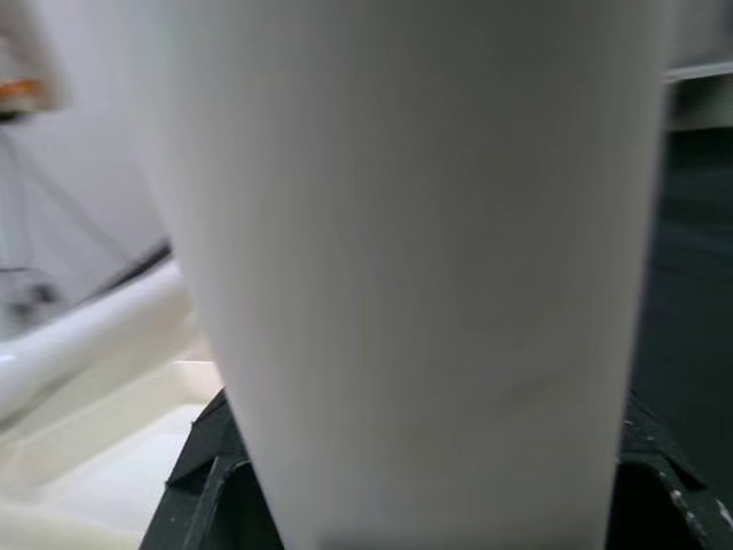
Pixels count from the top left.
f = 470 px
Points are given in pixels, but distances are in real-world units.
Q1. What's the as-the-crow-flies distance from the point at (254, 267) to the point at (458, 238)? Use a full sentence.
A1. Between the point at (254, 267) and the point at (458, 238), the distance is 0.024 m.

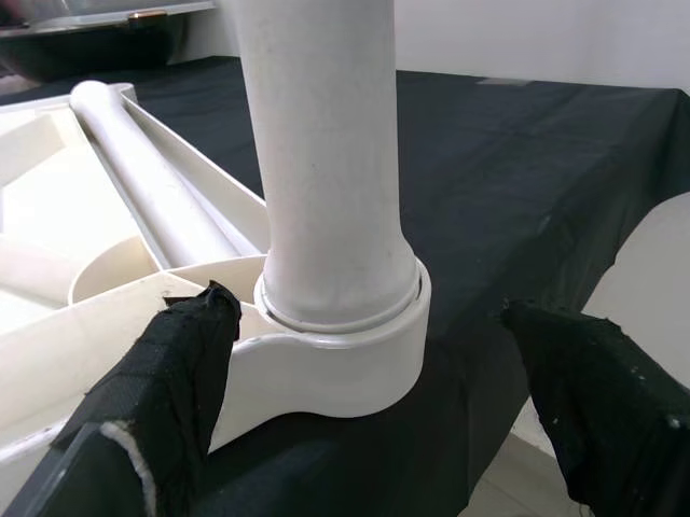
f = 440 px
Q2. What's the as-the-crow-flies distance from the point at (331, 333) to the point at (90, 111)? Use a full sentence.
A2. Between the point at (331, 333) and the point at (90, 111), the distance is 0.349 m.

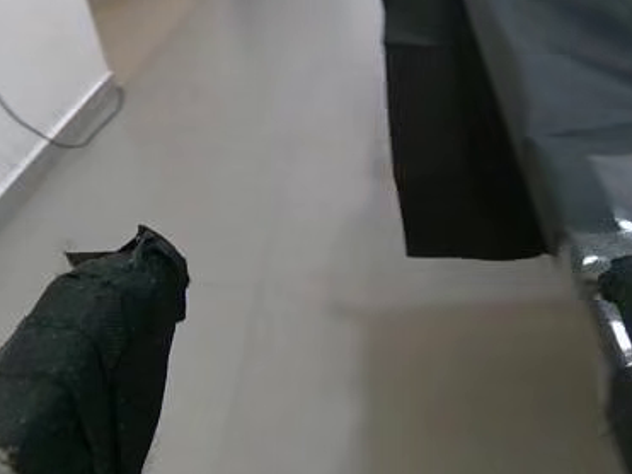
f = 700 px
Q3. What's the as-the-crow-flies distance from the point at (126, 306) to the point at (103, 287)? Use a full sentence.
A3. Between the point at (126, 306) and the point at (103, 287), the distance is 0.004 m.

